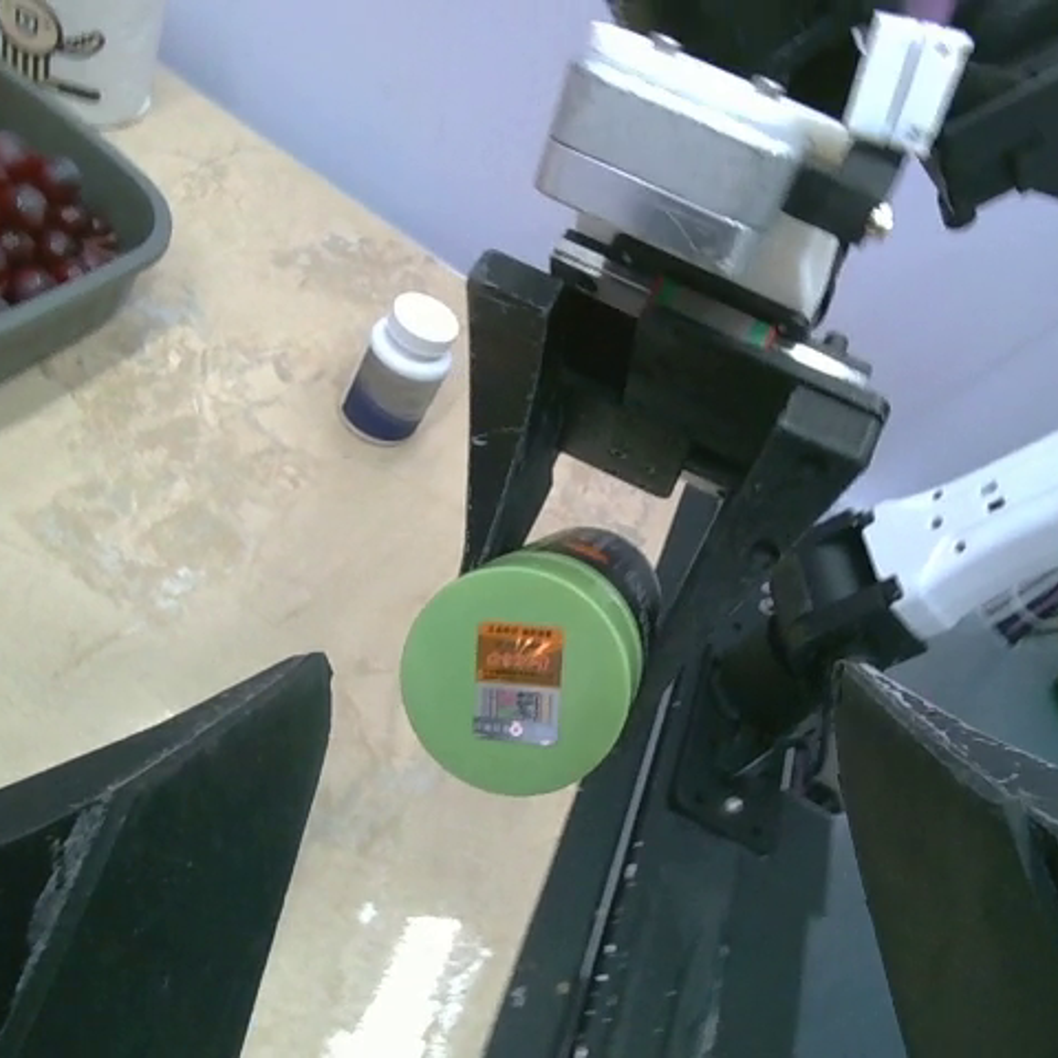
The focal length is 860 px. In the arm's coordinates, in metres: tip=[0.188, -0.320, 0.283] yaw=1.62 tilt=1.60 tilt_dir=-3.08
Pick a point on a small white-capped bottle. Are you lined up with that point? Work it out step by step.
Small white-capped bottle: at (406, 362)
Going straight down, the gripper lands at: (258, 1037)
Offset right in the picture ~ -0.023 m (as if seen from straight overhead; perspective puts the point's pixel right of the landing spot)
Offset up in the picture ~ 0.325 m
Picture right, in the arm's axes = (cos(yaw), sin(yaw)) = (cos(1.62), sin(1.62)) = (-0.049, 0.999)
Picture up, in the arm's axes = (-sin(yaw), cos(yaw)) = (-0.999, -0.049)
Move = offset right * picture right + offset up * picture up = -0.023 * (-0.049, 0.999) + 0.325 * (-0.999, -0.049) = (-0.324, -0.039) m
Goal = tip + move = (0.188, -0.320) + (-0.324, -0.039) = (-0.136, -0.359) m
Length of the move = sqrt((-0.324)**2 + (-0.039)**2) = 0.326 m
Lined up (within 0.02 m)? 0.326 >= 0.02, so no
